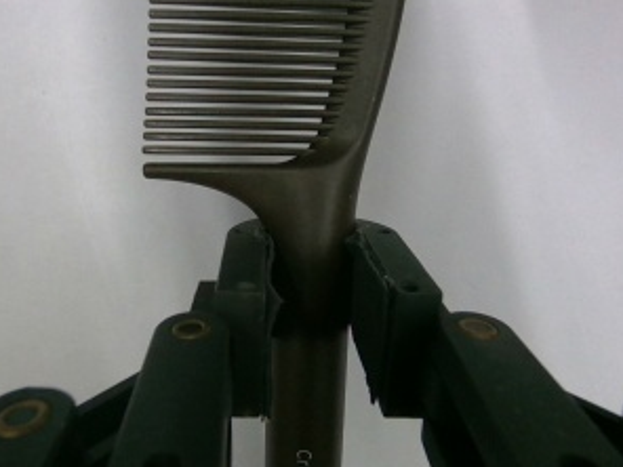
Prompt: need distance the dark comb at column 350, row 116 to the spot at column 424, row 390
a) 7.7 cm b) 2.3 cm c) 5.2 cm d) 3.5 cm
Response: c)

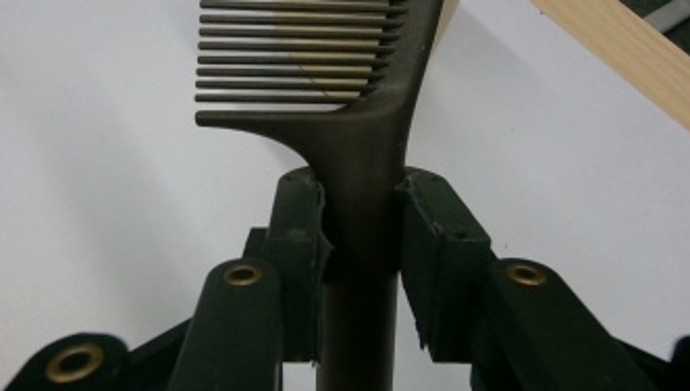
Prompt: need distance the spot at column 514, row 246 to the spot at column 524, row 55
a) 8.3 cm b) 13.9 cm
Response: b)

